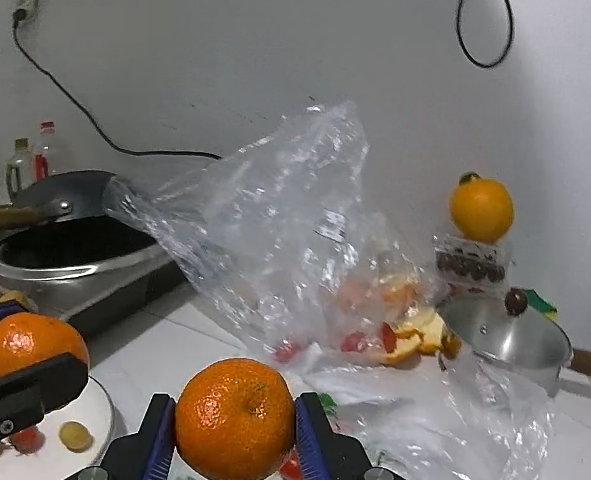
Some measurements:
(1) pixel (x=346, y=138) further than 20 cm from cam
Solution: Yes.
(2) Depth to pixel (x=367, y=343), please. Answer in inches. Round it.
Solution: In this image, the depth of pixel (x=367, y=343) is roughly 16 in.
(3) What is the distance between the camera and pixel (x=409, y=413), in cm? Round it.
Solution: In this image, the depth of pixel (x=409, y=413) is roughly 28 cm.
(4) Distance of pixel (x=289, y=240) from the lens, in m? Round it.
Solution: The distance from the camera to pixel (x=289, y=240) is 0.41 m.
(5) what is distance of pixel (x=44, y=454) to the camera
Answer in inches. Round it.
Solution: In camera coordinates, pixel (x=44, y=454) has a depth of 9 in.
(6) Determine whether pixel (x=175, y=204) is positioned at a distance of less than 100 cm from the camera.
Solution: Yes.
